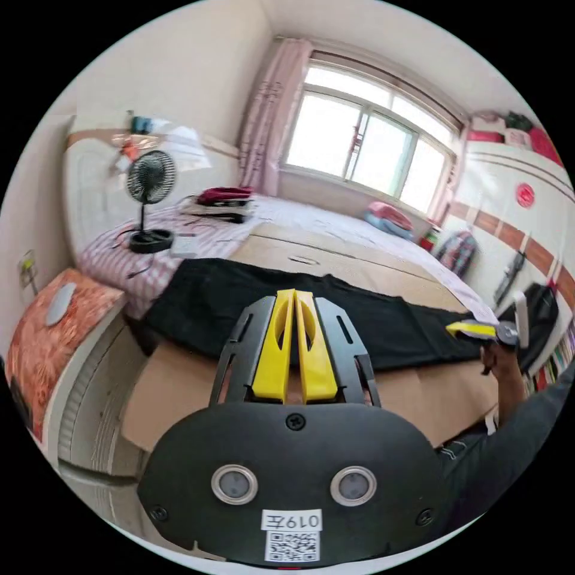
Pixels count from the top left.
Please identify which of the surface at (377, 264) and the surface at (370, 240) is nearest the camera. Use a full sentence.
Between the surface at (377, 264) and the surface at (370, 240), the lens is nearest to the surface at (377, 264).

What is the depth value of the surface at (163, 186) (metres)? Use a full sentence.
The camera is separated from the surface at (163, 186) by 0.656m.

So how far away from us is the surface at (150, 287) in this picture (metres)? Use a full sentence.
In this image, the depth of the surface at (150, 287) is roughly 0.553m.

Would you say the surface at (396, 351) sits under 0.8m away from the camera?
yes

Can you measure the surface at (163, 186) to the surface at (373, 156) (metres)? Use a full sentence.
The distance of the surface at (163, 186) from the surface at (373, 156) is about 3.961m.

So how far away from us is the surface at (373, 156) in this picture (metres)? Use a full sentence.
The range from the camera to the surface at (373, 156) is 2.645m.

